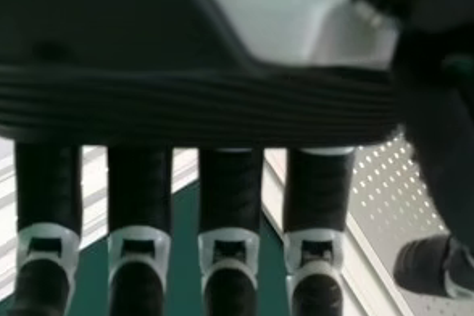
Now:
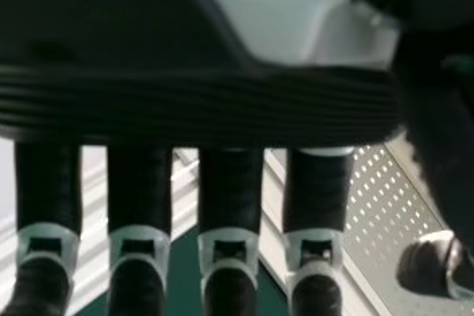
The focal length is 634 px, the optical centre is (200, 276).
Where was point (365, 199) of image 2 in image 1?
[374, 167]
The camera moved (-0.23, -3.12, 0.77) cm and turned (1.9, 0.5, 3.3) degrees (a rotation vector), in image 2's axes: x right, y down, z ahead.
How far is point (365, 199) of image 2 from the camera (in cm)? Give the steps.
Same point in image 1: (374, 167)
Lens distortion: too large to triangulate
Depth: about 89.6 cm
